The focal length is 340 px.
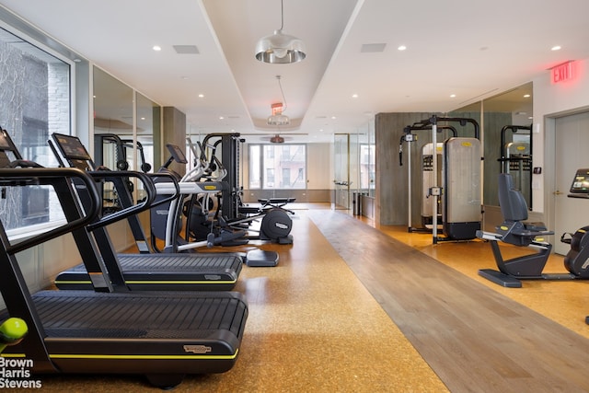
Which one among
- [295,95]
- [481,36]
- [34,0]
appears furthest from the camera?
[295,95]

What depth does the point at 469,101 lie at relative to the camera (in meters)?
7.38

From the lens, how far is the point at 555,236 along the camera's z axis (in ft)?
17.9

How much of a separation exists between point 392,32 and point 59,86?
4.40m

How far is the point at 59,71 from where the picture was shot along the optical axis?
184 inches

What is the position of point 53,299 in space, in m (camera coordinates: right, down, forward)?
(-1.69, 0.72, 2.41)

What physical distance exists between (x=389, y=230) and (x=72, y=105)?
6.33m

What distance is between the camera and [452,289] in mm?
3617

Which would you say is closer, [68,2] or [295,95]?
[68,2]

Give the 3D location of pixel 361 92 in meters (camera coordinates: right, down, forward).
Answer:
(1.30, -2.02, 6.71)

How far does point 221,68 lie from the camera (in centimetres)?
536

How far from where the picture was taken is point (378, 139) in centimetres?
862

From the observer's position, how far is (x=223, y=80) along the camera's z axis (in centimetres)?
598

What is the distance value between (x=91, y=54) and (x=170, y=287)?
357 centimetres

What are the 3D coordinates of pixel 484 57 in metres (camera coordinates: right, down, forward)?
(2.65, -1.94, 4.80)

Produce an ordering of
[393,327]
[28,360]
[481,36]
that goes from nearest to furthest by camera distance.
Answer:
[28,360], [393,327], [481,36]

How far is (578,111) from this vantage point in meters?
5.05

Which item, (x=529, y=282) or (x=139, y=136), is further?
(x=139, y=136)

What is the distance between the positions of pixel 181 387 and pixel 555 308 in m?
3.18

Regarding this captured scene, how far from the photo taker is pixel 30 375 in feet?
6.44

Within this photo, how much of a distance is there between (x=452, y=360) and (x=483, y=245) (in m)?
4.54

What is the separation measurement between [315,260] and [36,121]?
3.98 meters

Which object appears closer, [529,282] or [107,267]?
[107,267]
